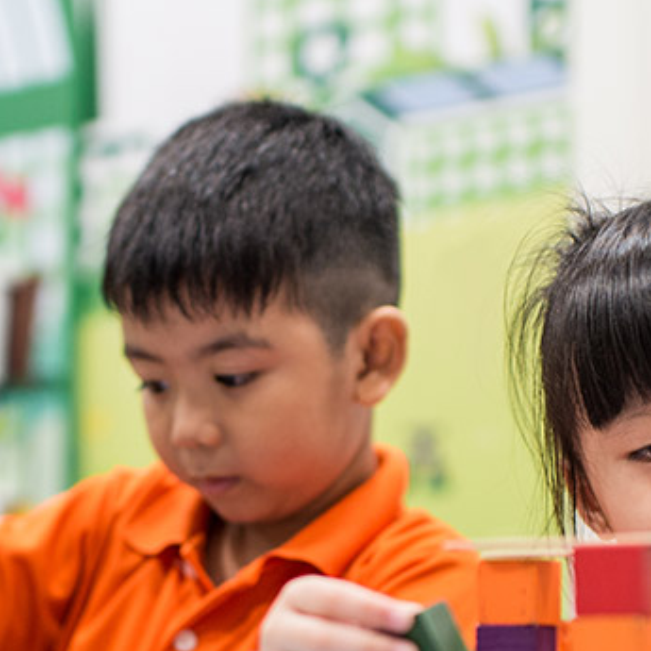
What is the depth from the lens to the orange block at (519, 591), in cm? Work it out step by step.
Edge pixels: (478, 591), (561, 591)
Real size across the line of sight ≈ 3.7 cm
Apparent size = 561 − 478 = 83 px
Focal length ≈ 1490 px
Depth = focal length × real size / apparent size = 1490 × 3.7 / 83 = 66.4 cm
